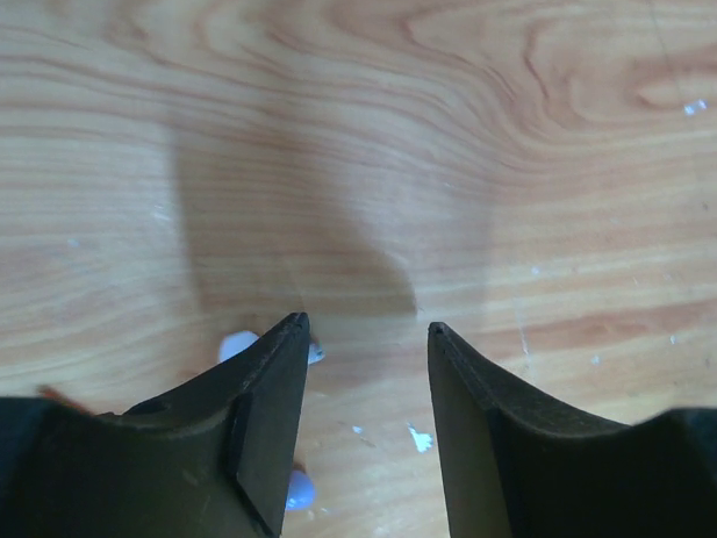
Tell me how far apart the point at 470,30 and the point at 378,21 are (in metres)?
0.028

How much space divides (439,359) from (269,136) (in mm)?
78

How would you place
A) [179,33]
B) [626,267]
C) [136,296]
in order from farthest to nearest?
[626,267], [136,296], [179,33]

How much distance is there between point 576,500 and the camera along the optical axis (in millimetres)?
48

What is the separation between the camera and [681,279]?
0.185 m

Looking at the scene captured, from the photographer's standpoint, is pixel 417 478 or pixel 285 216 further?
pixel 417 478

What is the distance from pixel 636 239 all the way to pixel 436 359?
4.09 inches

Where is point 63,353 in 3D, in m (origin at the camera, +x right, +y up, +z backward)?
(-0.089, -0.026, -0.137)

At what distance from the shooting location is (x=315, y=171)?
5.34 inches

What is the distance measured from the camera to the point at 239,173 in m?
0.131

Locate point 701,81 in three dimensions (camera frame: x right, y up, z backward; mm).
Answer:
(120, 66, -155)

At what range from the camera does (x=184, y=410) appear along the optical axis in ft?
0.233

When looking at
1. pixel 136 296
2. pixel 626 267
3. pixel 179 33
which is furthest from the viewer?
pixel 626 267

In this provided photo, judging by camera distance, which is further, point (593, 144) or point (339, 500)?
point (339, 500)

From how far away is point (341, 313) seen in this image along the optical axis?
6.06 inches

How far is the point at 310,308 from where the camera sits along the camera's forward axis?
15.1 cm

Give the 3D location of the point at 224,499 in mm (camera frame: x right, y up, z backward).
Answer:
(-21, -36, -71)

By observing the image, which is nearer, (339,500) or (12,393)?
(12,393)

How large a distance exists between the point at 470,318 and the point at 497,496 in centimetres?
10.4

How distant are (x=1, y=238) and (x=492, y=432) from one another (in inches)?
5.23

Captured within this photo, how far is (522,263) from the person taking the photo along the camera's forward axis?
0.164 meters

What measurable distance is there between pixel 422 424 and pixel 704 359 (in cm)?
14.0

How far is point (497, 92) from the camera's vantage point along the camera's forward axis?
140 mm
